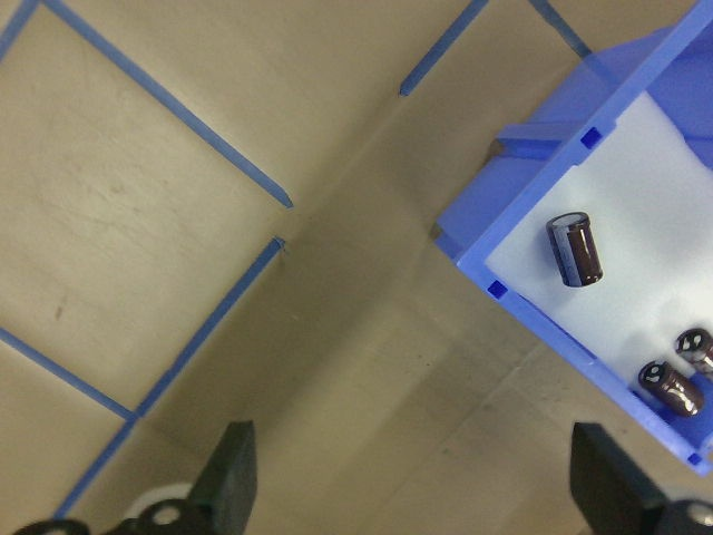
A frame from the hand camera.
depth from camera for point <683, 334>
46.5 cm
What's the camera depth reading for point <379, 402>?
47.4 cm
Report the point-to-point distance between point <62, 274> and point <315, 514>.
31.7 cm
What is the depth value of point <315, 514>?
49.9 cm
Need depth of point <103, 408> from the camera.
45.5 cm
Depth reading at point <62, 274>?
42.3 cm
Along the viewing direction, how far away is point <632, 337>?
46.0 cm
